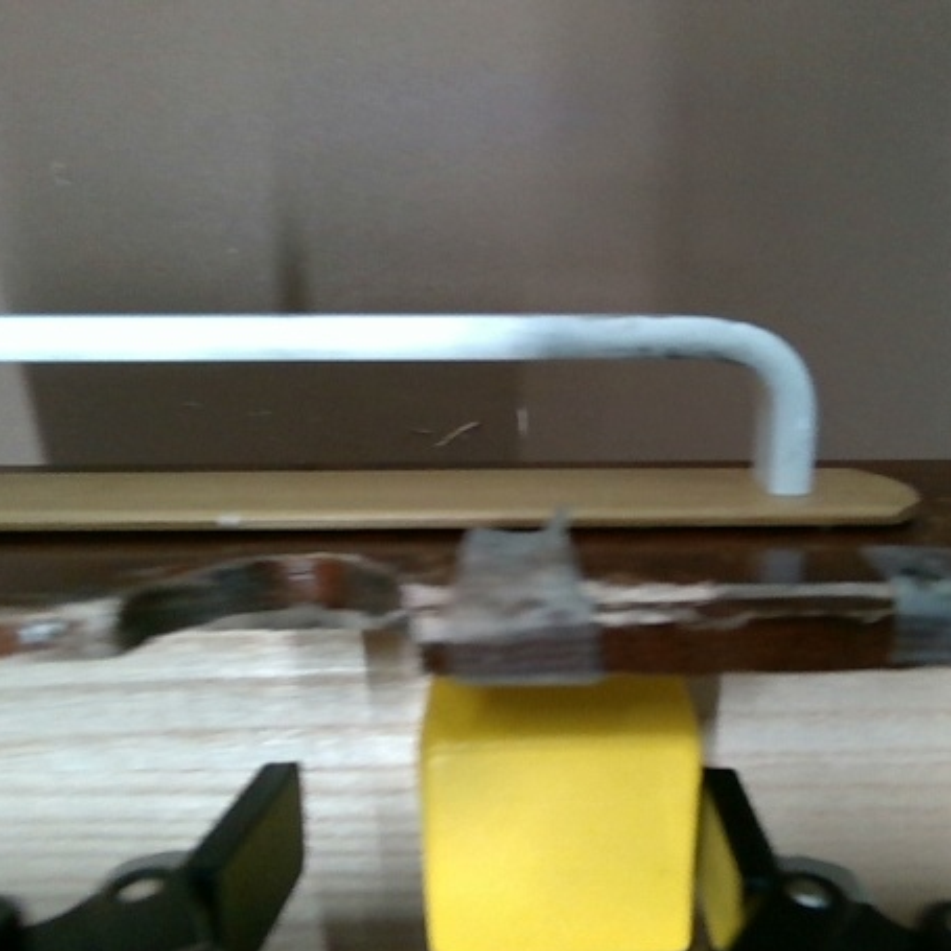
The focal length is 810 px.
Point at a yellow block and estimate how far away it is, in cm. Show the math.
Location: (559, 789)
Endpoints: (423, 821), (697, 818)
Span in the image = √((697 - 423)² + (821 - 818)²) = 274 px
Actual span ≈ 4.9 cm
Distance from the camera = focal length × actual span / span in the image = 810 × 4.9 / 274 = 14.5 cm
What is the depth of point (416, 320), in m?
0.131
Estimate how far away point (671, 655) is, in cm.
11.0
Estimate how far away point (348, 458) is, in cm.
29.6
